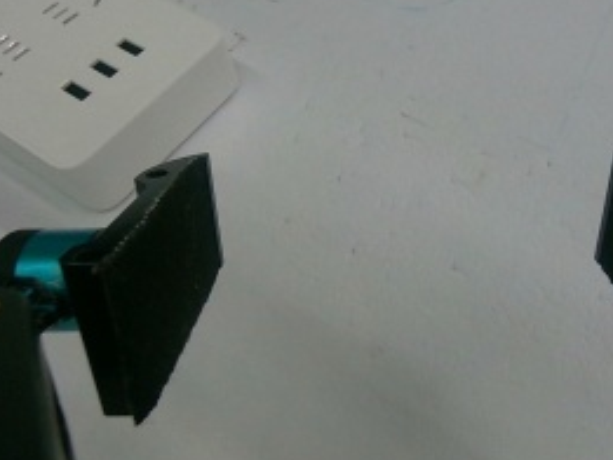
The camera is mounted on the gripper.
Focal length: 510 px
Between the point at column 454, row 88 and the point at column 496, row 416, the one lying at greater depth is the point at column 454, row 88.
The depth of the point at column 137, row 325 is 0.082 m.
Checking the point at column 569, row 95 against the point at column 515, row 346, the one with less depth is the point at column 515, row 346.
